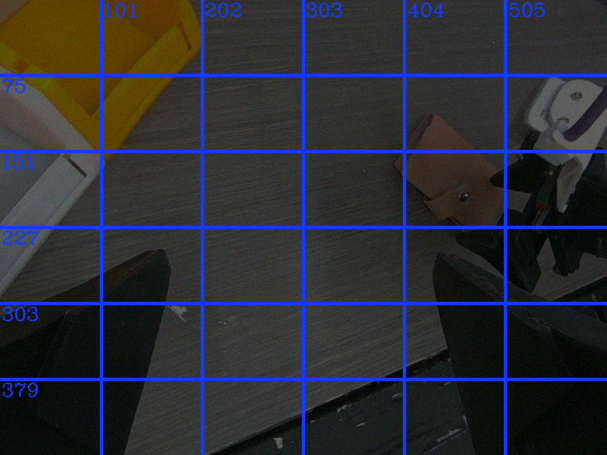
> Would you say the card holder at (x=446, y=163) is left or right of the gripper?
right
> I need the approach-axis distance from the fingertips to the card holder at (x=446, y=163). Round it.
~22 cm
